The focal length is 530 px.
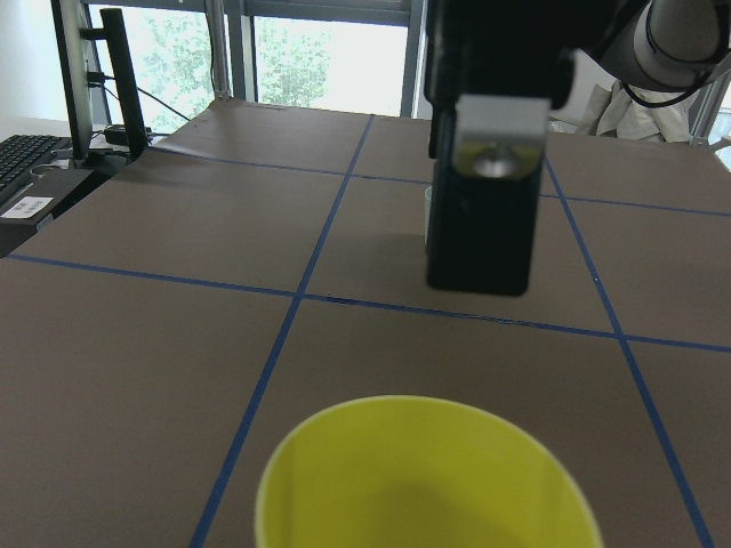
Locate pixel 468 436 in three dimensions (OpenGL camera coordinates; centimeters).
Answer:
(3.1, -4.8, -15.8)

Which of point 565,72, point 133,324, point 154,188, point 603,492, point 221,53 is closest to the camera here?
point 565,72

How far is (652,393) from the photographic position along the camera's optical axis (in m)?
0.57

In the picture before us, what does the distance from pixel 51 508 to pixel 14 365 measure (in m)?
0.19

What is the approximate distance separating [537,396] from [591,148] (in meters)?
0.86

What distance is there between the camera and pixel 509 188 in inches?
4.72

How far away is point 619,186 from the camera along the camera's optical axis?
3.416 feet

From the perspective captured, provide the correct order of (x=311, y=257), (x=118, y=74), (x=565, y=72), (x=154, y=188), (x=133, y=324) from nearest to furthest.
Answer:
(x=565, y=72) < (x=133, y=324) < (x=311, y=257) < (x=154, y=188) < (x=118, y=74)

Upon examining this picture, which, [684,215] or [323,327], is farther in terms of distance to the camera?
[684,215]

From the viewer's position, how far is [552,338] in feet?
2.08

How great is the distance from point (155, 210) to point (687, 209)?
36.74 inches

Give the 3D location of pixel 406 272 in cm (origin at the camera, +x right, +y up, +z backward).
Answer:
(5.6, 0.5, -73.2)

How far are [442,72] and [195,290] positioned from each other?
596mm

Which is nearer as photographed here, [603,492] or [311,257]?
[603,492]

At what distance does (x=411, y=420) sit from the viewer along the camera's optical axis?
0.16 m

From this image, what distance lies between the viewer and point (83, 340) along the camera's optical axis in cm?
57.7

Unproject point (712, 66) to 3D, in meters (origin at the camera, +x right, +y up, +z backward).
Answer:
(0.250, 0.151, -0.380)

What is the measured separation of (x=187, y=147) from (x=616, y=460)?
925 mm

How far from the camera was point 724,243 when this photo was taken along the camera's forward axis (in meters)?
0.87

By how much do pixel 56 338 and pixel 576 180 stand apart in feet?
3.04

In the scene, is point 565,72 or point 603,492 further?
point 603,492

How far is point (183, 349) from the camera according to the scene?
57.5 cm

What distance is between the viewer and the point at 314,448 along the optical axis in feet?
0.50
